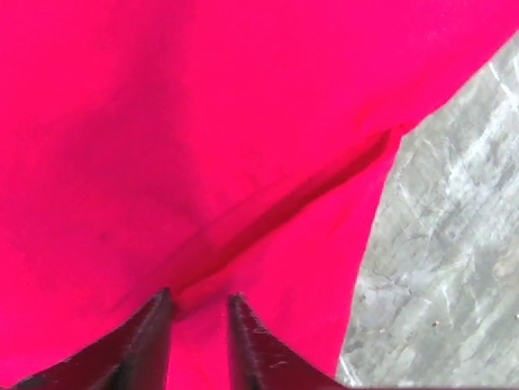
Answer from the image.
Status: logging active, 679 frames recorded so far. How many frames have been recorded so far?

679 frames

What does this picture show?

A bright pinkish-red cloth with a fold in it lies over a mottled grey surface, with two dark gripper tips at the bottom edge.

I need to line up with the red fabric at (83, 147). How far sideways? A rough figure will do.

0.03 metres left, approximately.

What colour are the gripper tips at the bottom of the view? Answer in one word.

Black

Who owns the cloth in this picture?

I can't tell from the photo who owns it.

